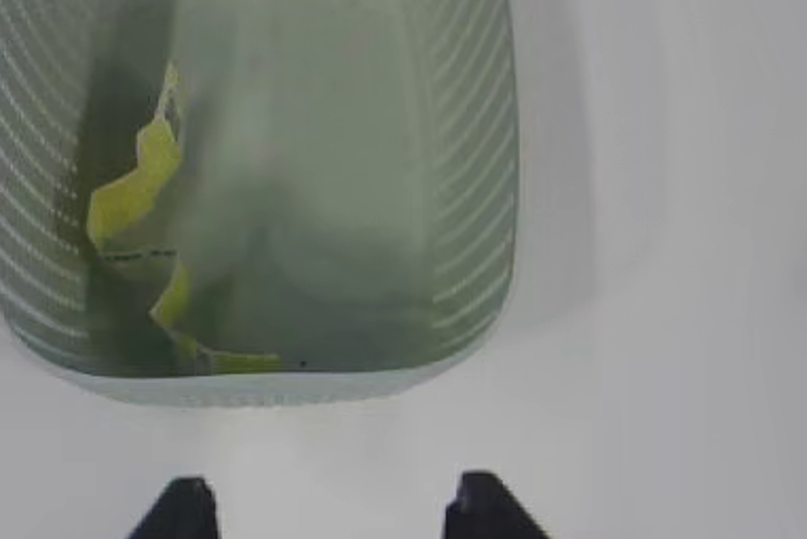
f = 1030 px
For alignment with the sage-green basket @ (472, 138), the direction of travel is right.
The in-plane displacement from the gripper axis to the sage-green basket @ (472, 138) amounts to 5.4 cm right and 2.5 cm down.
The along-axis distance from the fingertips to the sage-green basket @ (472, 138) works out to 23.8 cm.
